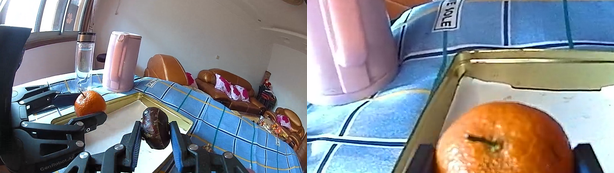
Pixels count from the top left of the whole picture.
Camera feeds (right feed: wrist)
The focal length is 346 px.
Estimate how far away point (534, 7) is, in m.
0.450
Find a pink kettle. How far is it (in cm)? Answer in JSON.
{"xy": [329, 1], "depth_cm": 26.9}
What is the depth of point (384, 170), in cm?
26.5
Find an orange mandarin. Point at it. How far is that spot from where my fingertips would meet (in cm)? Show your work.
Where the fingertips would meet: pixel (503, 155), depth ~ 13.1 cm
Orange mandarin: pixel (504, 168), depth ~ 9.7 cm
Forward = object depth - fingertip depth = 9.7 - 13.1 = -3.4 cm
Right of the fingertips ~ 0.0 cm
Down from the fingertips ~ -0.5 cm
Distance = sqrt(forward**2 + right**2 + down**2) = sqrt((-3.4)**2 + 0.0**2 + (-0.5)**2) = 3.4 cm
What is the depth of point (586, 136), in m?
0.286
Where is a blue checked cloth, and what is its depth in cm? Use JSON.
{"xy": [571, 18], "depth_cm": 43.9}
